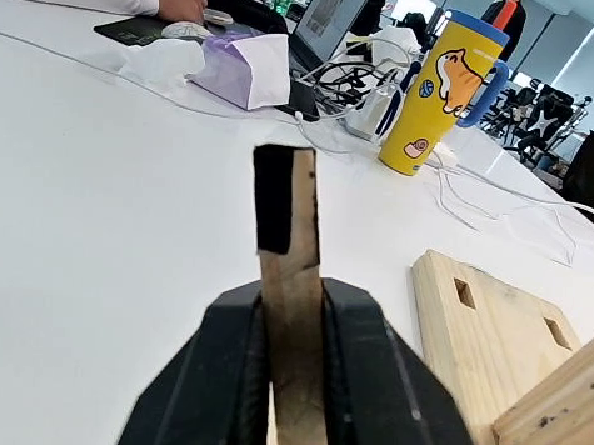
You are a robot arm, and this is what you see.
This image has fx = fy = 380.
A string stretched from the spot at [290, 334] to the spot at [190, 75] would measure 55 cm.
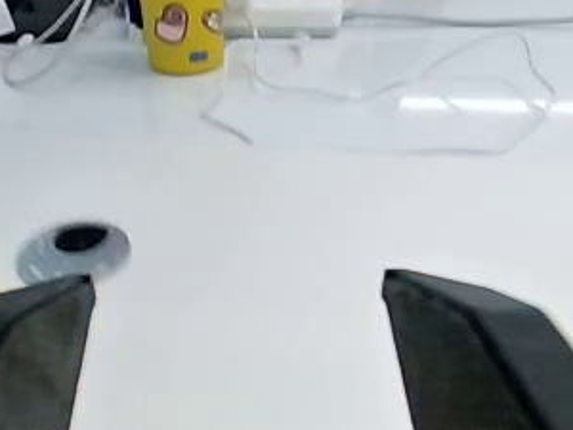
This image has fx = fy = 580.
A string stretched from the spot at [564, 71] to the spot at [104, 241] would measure 41 cm.
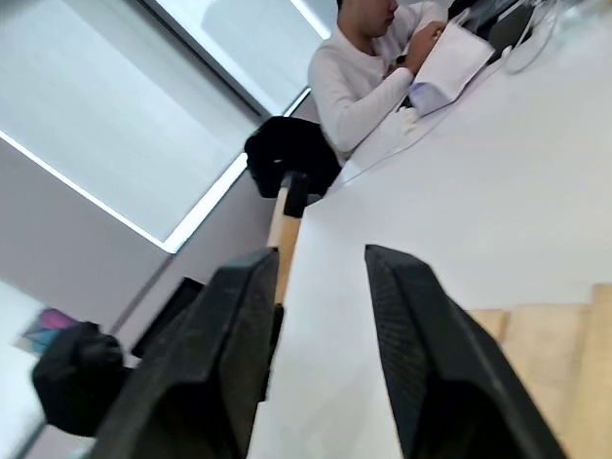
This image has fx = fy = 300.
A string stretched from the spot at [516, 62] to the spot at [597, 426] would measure 51 cm.
